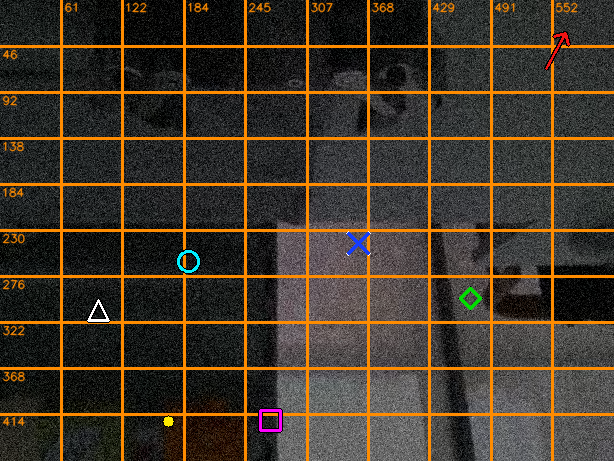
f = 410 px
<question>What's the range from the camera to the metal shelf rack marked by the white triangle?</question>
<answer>128.5 centimeters</answer>
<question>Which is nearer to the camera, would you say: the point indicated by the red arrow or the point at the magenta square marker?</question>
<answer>the point indicated by the red arrow</answer>
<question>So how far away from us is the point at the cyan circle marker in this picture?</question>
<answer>139.6 centimeters</answer>
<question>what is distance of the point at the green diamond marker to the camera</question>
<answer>174.4 centimeters</answer>
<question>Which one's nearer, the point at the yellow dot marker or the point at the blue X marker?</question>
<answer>the point at the yellow dot marker</answer>
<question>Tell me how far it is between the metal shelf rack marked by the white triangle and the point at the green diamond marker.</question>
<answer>142.2 centimeters</answer>
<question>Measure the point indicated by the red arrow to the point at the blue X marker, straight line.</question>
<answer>150.3 centimeters</answer>
